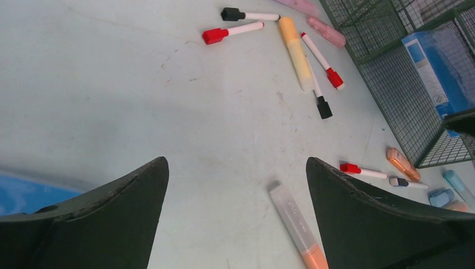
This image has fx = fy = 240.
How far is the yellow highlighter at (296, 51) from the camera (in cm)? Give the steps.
Actual size ≈ 11.6 cm
Endpoints: (284, 17), (311, 90)
Size in pixels = √((311 - 284)² + (90 - 17)²) = 78 px
Distance from the camera = focal length × actual size / size in pixels = 240 × 11.6 / 78 = 35.7 cm
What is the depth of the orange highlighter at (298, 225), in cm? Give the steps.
Actual size ≈ 2.2 cm
Endpoints: (288, 231), (305, 222)
Size in pixels = √((305 - 288)² + (231 - 222)²) = 19 px
Distance from the camera = focal length × actual size / size in pixels = 240 × 2.2 / 19 = 27.8 cm
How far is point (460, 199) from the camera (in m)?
0.497
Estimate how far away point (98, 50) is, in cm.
22.5
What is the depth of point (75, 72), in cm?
21.0
